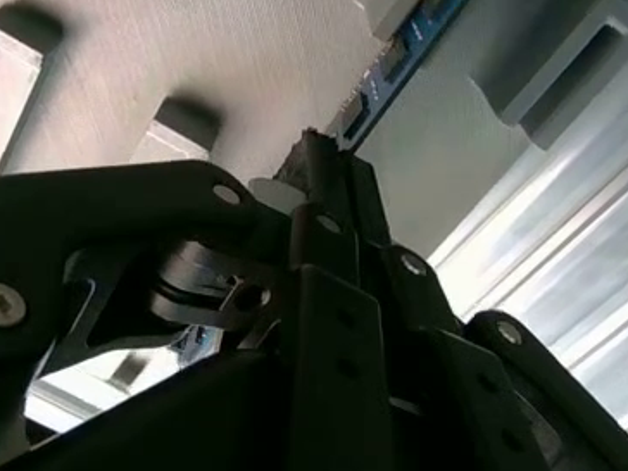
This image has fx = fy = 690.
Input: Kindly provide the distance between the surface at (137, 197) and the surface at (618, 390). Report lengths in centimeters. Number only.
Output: 20.1
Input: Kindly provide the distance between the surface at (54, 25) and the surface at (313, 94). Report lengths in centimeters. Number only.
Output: 6.9
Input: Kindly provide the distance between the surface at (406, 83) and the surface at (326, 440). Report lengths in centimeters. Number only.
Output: 10.9
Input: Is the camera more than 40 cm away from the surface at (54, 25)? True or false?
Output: false
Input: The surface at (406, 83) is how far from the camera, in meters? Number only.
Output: 0.163
